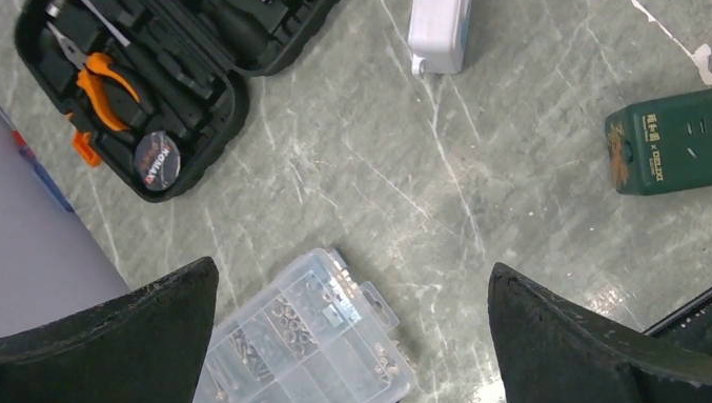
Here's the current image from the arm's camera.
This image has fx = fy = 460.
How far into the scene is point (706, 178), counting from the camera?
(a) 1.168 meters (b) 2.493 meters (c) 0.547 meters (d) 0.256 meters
d
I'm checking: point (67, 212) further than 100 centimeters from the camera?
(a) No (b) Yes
a
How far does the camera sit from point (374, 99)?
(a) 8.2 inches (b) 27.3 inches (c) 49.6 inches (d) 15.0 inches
d
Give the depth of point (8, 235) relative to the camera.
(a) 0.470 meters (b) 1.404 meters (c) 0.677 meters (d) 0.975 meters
a
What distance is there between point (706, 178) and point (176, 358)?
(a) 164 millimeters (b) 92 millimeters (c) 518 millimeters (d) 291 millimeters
d
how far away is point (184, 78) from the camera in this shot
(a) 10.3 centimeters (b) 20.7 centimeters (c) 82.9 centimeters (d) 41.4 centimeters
d
